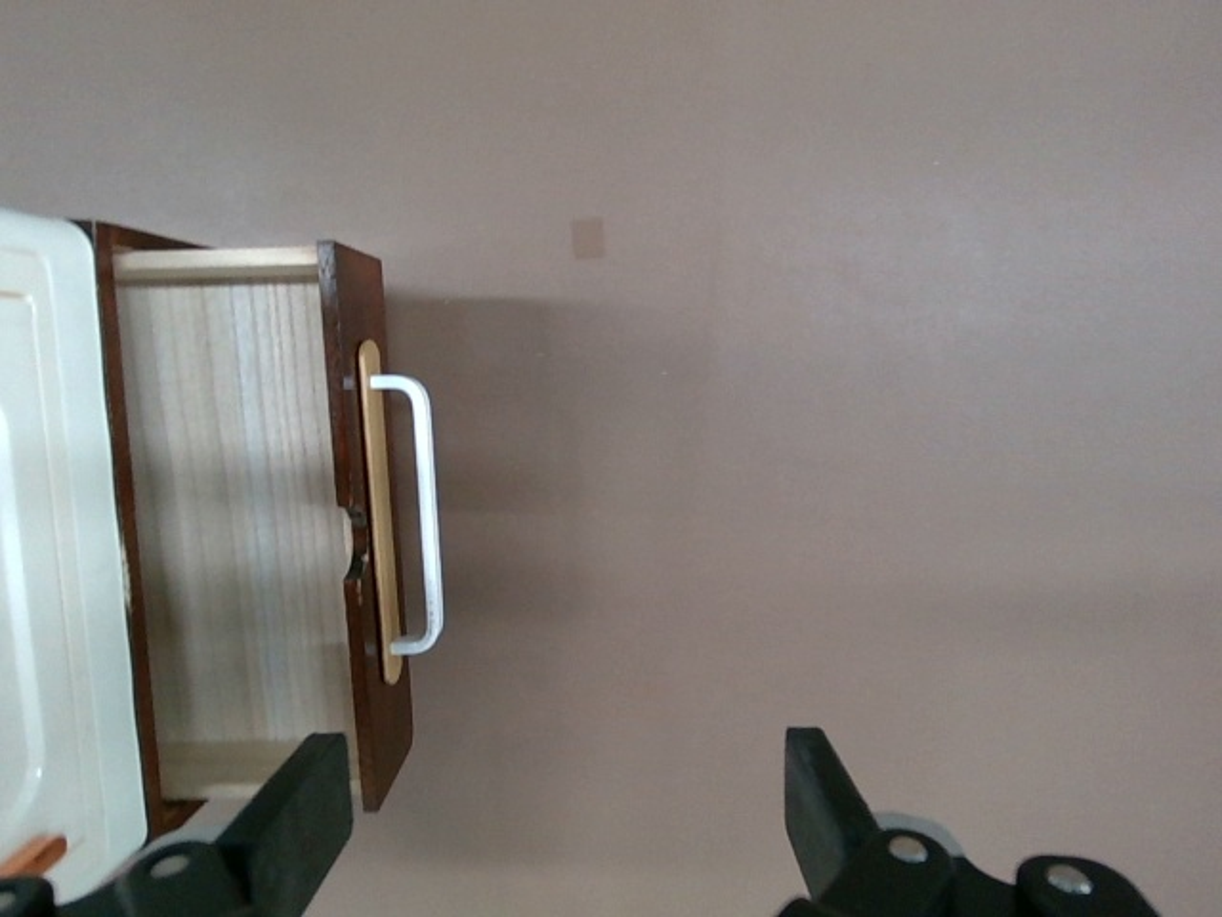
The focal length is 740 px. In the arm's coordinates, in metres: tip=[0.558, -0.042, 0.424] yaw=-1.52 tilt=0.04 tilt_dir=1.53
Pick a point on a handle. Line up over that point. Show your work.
Handle: at (384, 383)
Spot straight below the gripper: (619, 450)
Offset right in the picture ≈ -0.128 m
Offset up in the picture ≈ 0.060 m
Picture right, in the arm's axes = (cos(yaw), sin(yaw)) = (cos(-1.52), sin(-1.52)) = (0.051, -0.999)
Picture up, in the arm's axes = (-sin(yaw), cos(yaw)) = (0.999, 0.051)
Move = offset right × picture right + offset up × picture up = -0.128 × (0.051, -0.999) + 0.060 × (0.999, 0.051) = (0.053, 0.131) m
New position = tip + move = (0.558, -0.042) + (0.053, 0.131) = (0.611, 0.089) m
Length of the move = √(0.053² + 0.131²) = 0.141 m
Lined up before the move (within 0.02 m)? 0.141 ≥ 0.02, so no
